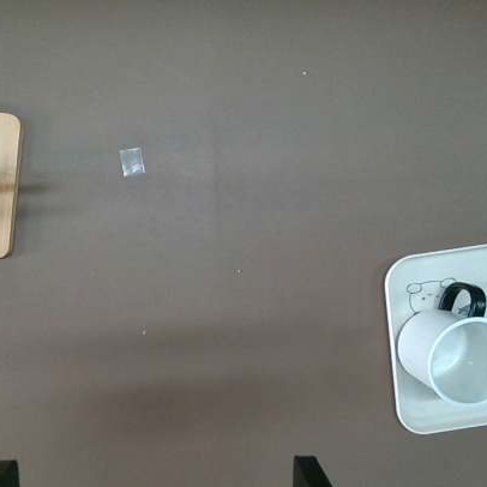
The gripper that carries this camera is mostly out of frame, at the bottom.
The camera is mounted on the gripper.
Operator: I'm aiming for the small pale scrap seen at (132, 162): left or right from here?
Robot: left
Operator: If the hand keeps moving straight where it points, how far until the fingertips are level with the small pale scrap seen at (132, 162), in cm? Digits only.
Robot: 38
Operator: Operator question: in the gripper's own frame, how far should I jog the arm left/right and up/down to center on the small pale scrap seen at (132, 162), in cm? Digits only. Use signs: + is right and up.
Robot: [-5, 18]
